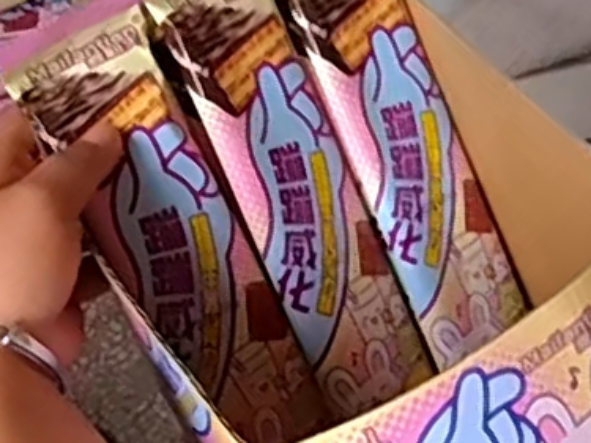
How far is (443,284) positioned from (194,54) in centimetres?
15.4

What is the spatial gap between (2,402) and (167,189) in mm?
116

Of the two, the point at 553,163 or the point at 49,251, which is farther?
the point at 553,163

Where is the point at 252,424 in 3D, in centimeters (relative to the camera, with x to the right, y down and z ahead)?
(-1.8, 8.6, 38.9)

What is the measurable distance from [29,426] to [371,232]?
0.606 feet

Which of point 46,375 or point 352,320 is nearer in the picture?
point 46,375

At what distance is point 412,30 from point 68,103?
164 millimetres

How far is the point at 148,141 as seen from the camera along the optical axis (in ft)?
1.224

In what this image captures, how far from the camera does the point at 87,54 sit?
0.369 m

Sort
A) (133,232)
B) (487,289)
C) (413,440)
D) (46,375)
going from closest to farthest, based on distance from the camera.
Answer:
(413,440) → (46,375) → (133,232) → (487,289)

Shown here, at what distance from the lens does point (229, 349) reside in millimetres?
384

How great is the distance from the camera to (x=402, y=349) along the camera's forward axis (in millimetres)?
418

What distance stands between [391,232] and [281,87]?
3.21 inches

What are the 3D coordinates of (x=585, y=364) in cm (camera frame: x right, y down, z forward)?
(9.7, 4.8, 31.8)

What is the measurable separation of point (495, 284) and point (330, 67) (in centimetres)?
12.9

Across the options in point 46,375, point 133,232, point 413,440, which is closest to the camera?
point 413,440

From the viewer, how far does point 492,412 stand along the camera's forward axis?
302 millimetres

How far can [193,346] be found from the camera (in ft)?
1.240

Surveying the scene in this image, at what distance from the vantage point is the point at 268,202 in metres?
0.389

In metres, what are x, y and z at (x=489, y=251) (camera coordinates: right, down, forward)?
(0.090, 0.014, 0.438)

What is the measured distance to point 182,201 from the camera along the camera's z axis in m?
0.378

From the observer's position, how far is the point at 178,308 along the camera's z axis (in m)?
0.377
